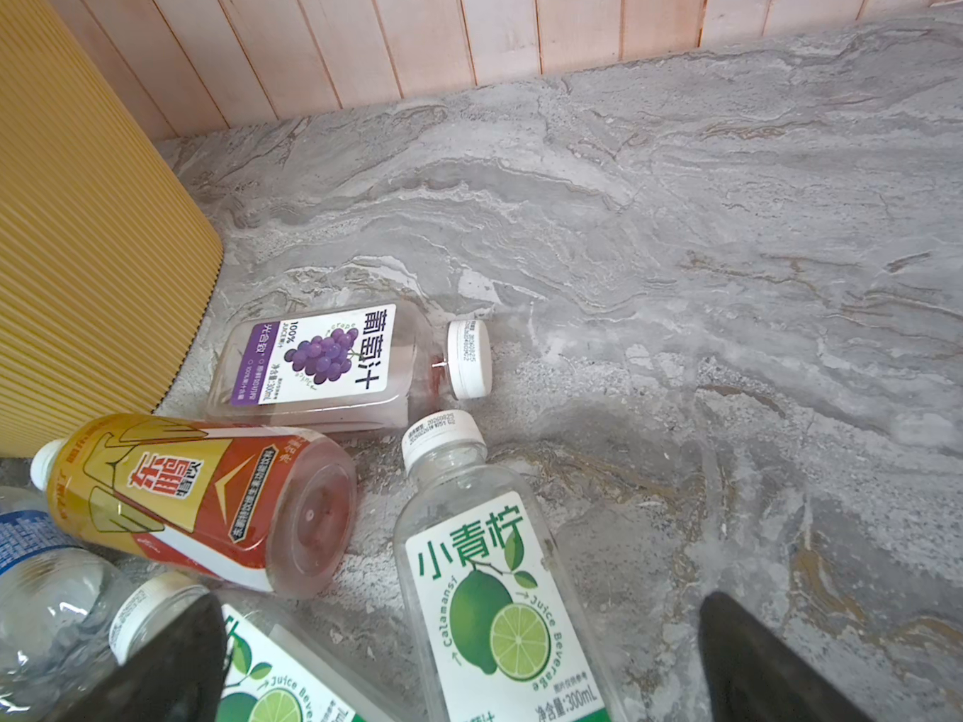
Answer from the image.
Question: vertically in the picture, does the red-gold bottle at pixel (196, 499) go down or up to reach the lime-label bottle at pixel (504, 609)?
Answer: Down.

Question: Which sideways direction, as seen in the image, moves the gripper away from the red-gold bottle at pixel (196, 499)?
Answer: Right.

Question: To reach the lime-label bottle at pixel (504, 609), which way would the red-gold bottle at pixel (196, 499) need to slide across the image, right or left?
Answer: Right.

Question: State whether the gripper appears to the left or right of the grape bottle at pixel (329, 359) in the photo.
Answer: Right.

Question: Would 50mm of travel straight ahead put the fingertips further forward than the red-gold bottle at pixel (196, 499)? Answer yes or no.
Answer: No.

Question: Vertical direction only, in the image: which way is the grape bottle at pixel (329, 359) from the lime-label bottle at pixel (504, 609), up or down?
Answer: Up.

